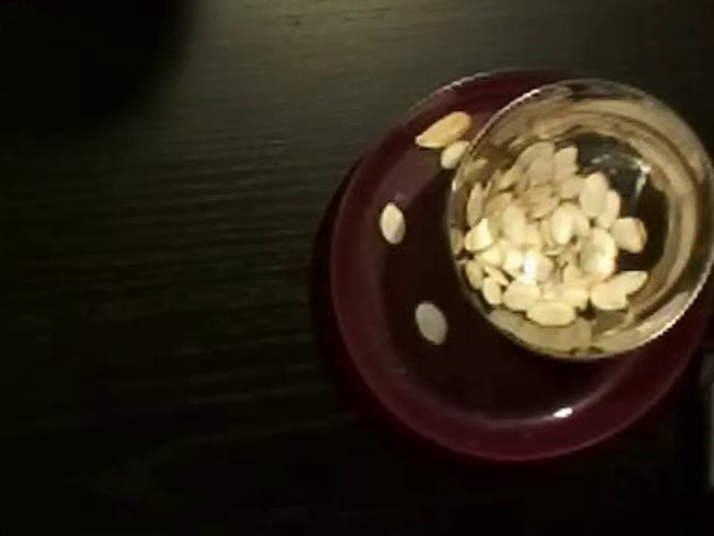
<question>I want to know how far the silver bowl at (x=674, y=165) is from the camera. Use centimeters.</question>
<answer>I'd estimate 64.2 cm.</answer>
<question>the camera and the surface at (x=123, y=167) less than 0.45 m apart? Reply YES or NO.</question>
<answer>NO</answer>
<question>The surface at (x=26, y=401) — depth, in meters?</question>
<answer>Looks like 0.637 m.</answer>
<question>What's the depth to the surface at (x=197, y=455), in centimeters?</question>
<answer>Estimated at 65.6 cm.</answer>
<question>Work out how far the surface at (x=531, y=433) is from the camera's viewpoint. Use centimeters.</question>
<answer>That's 67.8 cm.</answer>
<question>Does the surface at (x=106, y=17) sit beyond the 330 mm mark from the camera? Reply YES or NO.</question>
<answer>YES</answer>
